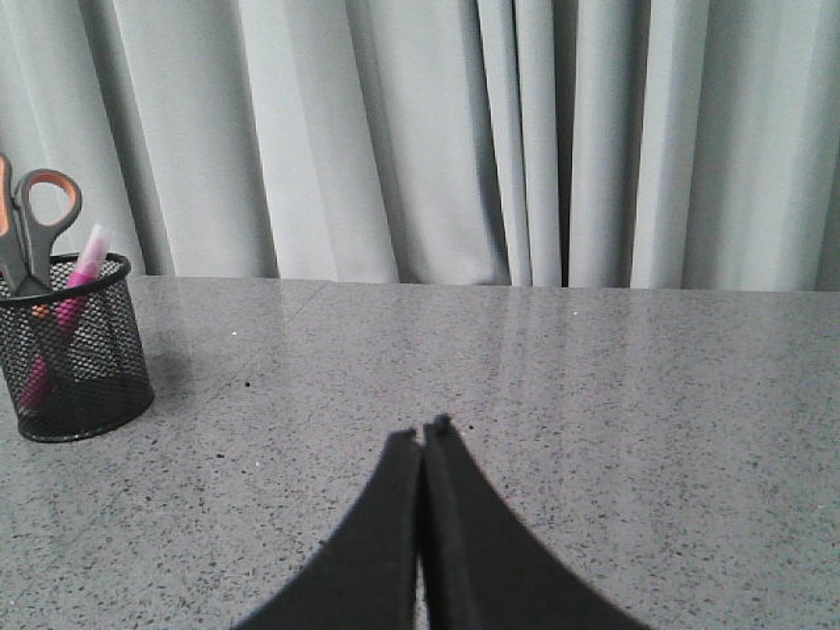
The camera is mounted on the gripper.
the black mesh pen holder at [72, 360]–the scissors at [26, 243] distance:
0.089 meters
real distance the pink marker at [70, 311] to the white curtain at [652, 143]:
0.481 meters
